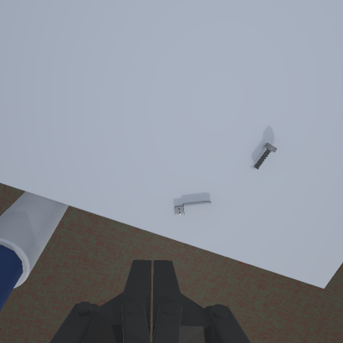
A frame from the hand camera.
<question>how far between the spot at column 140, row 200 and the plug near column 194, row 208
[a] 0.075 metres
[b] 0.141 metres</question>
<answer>a</answer>
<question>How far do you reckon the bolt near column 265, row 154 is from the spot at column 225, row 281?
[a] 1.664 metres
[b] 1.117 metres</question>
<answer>b</answer>
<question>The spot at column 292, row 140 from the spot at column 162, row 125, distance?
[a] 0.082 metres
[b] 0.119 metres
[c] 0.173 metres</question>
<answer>c</answer>
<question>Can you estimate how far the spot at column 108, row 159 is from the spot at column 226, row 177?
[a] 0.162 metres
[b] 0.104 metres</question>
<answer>a</answer>
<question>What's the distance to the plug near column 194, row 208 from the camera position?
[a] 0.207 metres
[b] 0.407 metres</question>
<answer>b</answer>
